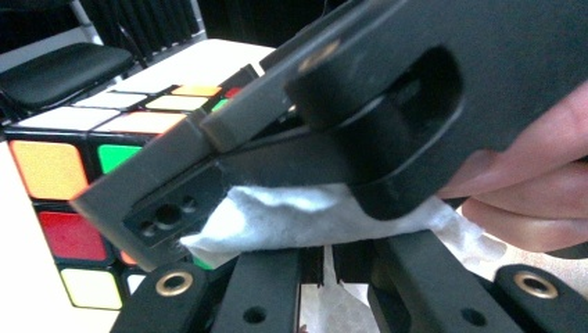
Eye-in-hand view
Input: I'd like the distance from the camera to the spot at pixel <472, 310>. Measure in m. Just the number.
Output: 0.065
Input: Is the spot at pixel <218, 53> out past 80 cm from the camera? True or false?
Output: False
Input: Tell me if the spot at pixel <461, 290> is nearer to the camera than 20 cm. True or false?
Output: True
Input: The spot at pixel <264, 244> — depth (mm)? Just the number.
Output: 88
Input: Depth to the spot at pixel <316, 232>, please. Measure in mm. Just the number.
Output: 88
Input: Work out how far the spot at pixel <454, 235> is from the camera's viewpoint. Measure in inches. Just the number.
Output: 3.9
